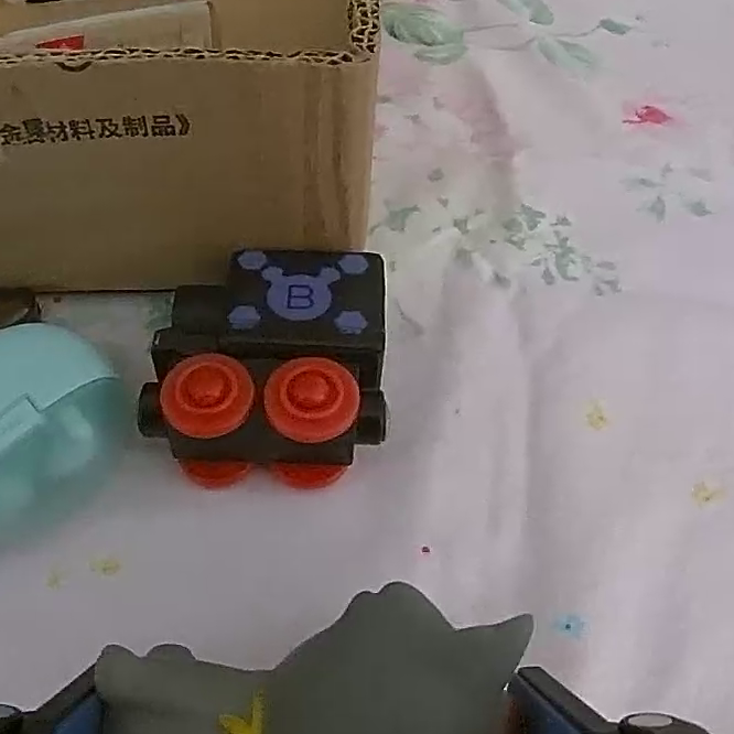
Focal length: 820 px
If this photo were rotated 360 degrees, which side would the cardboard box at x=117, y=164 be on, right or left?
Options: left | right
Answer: left
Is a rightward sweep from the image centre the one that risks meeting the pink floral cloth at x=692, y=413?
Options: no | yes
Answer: yes
